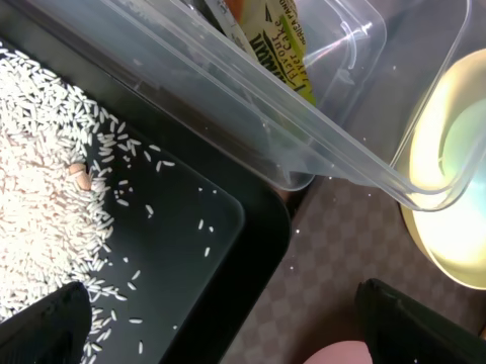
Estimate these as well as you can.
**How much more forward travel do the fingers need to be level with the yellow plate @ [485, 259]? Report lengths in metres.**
0.143 m.

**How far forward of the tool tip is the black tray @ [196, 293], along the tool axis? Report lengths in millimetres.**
81 mm.

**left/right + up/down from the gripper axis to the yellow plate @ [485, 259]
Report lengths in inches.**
8.6 in right, 4.1 in down.

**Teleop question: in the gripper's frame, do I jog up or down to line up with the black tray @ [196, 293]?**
Down.

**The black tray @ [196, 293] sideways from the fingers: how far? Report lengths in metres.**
0.014 m left.

